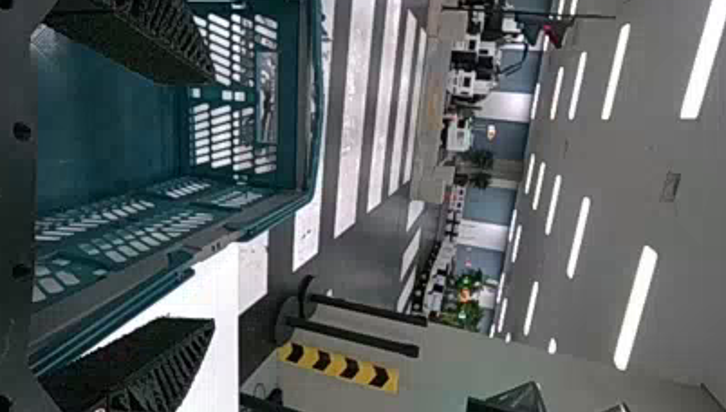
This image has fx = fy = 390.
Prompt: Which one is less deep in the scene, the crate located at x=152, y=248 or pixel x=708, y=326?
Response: the crate located at x=152, y=248

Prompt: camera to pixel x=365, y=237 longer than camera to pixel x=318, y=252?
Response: yep

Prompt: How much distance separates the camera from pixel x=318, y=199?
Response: 282 cm

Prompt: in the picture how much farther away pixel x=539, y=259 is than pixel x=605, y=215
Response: 362 cm

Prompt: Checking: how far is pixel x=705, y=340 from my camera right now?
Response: 263 cm

